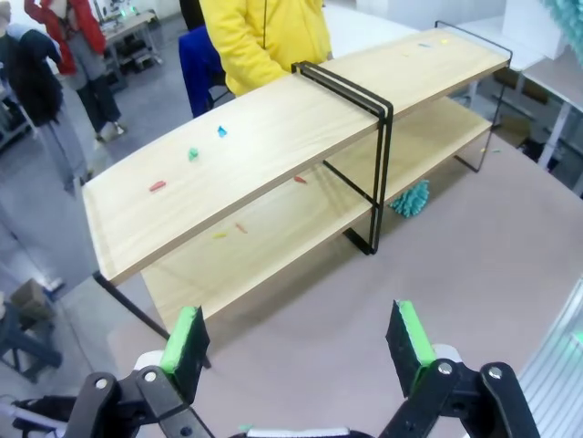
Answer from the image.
pixel (x=559, y=307) camera distance (cm)	53.8
3D dist the shelves at pixel (x=274, y=128) to pixel (x=98, y=106) (cm)	250.9
pixel (x=65, y=270) distance to camera (cm)	174.8
far object pixel (x=98, y=106) vs the shelves at pixel (x=274, y=128)	pixel (x=98, y=106)
